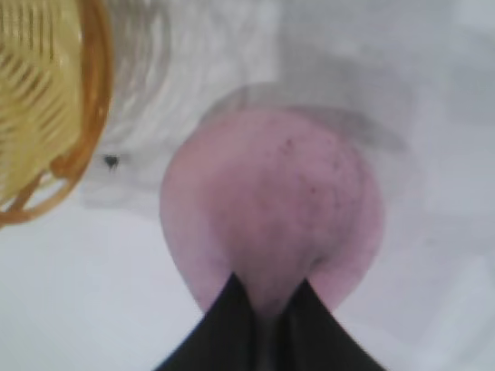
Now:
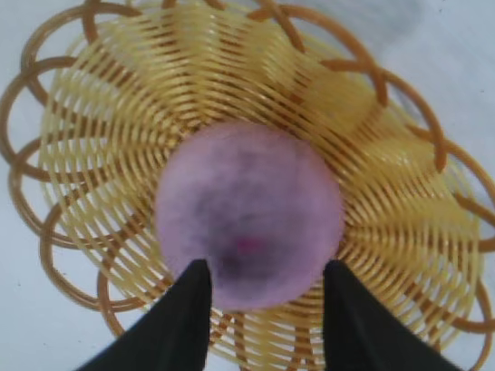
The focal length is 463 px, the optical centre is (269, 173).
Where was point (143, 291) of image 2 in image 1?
out of view
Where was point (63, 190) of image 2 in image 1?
out of view
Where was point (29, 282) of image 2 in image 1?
out of view
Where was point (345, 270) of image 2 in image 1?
on the gripper
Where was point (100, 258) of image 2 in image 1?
out of view
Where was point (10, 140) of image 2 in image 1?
out of view
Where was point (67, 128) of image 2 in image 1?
out of view
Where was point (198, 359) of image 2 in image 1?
on the gripper
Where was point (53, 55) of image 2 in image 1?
out of view
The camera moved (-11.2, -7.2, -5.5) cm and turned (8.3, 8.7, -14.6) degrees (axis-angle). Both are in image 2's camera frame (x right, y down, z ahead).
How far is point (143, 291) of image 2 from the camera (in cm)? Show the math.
In image 1: out of view, so can't triangulate
Depth ≈ 16.5 cm
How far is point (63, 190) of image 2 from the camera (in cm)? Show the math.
In image 1: out of view, so can't triangulate
Depth ≈ 15.8 cm
